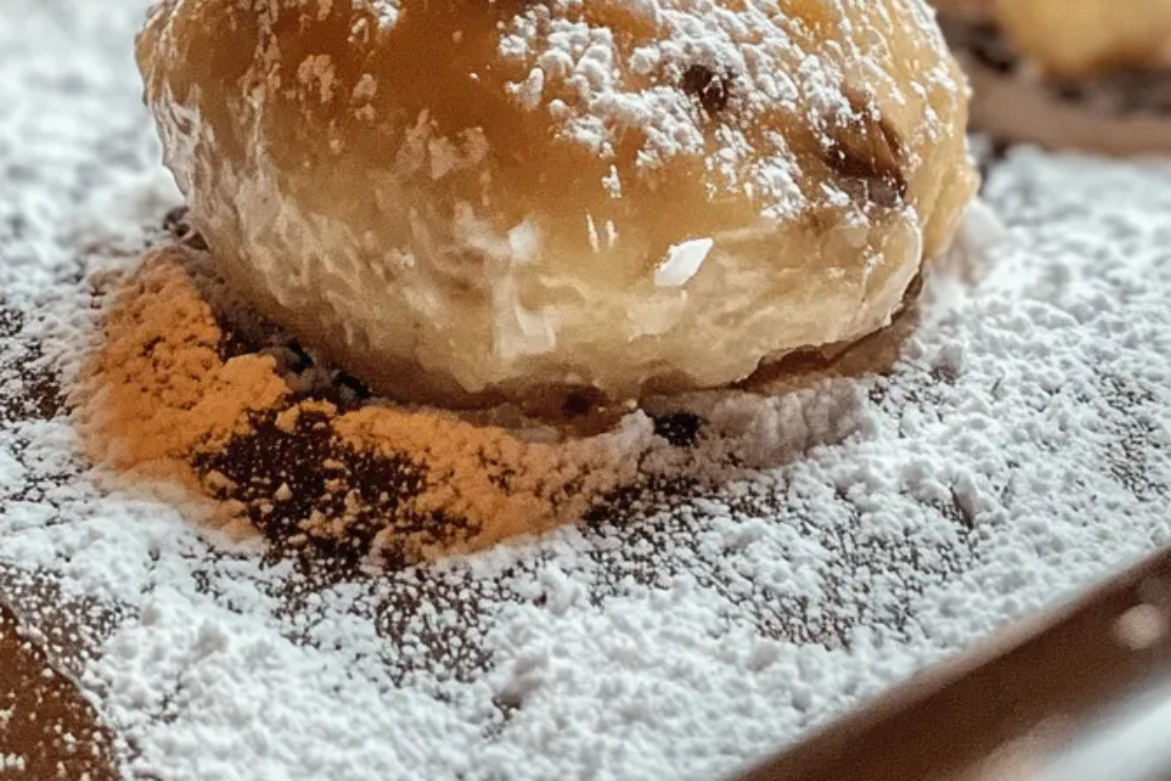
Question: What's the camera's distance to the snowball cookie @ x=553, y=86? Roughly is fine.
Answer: 0.17 meters

